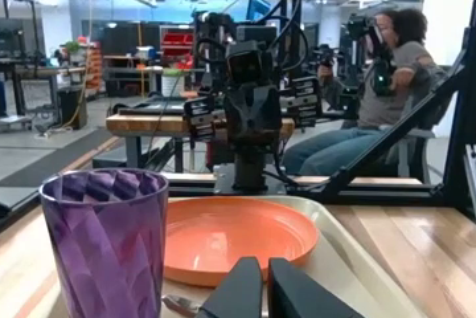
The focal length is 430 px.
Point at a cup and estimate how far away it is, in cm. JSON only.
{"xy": [86, 207], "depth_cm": 26.9}
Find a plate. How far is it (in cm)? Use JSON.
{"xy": [224, 228], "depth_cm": 60.8}
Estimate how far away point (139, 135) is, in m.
1.787
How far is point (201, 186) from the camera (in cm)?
80.6
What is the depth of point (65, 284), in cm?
29.4
